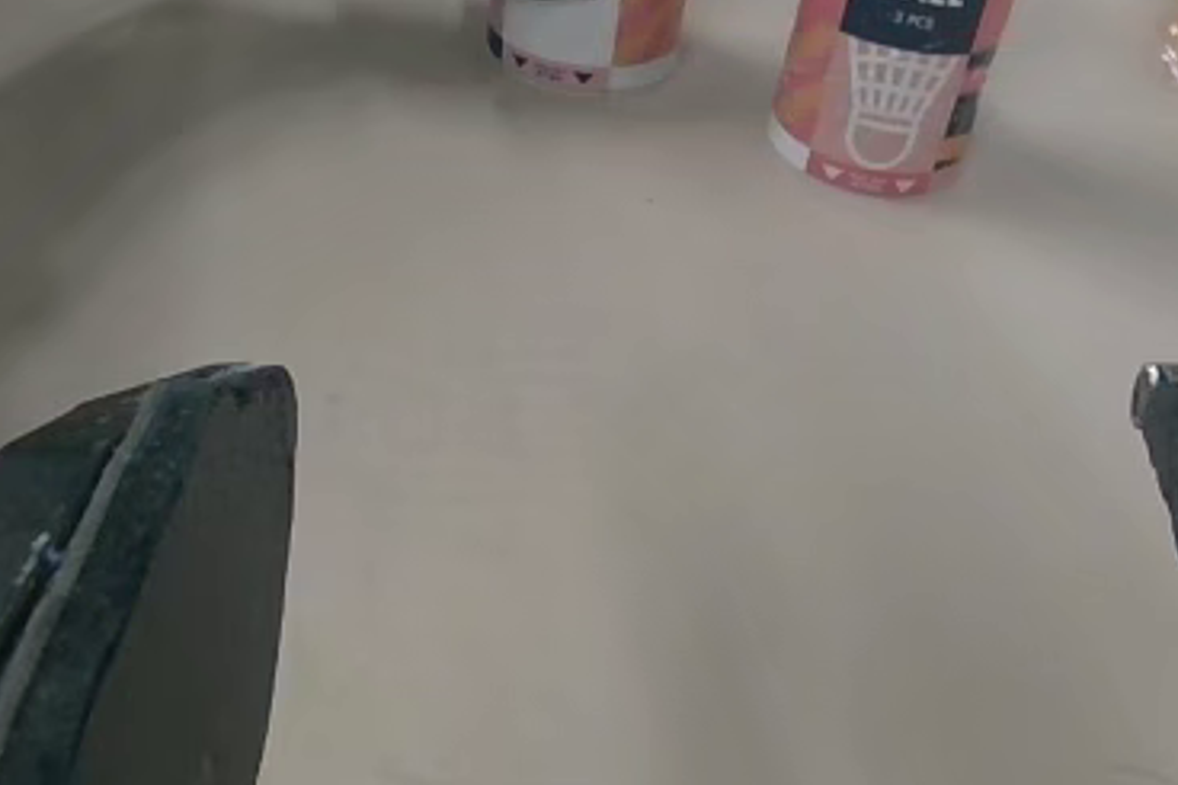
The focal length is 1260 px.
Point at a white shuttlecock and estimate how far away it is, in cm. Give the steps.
Pixel: (894, 88)
Opposite edges: (886, 168), (907, 51)
Size in the image = √((907 - 886)² + (168 - 51)²) = 119 px
Actual size ≈ 3.7 cm
Depth = focal length · actual size / size in the image = 1260 · 3.7 / 119 = 39.2 cm
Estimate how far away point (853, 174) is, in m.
0.391
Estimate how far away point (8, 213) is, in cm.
33.1
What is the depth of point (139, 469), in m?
0.073
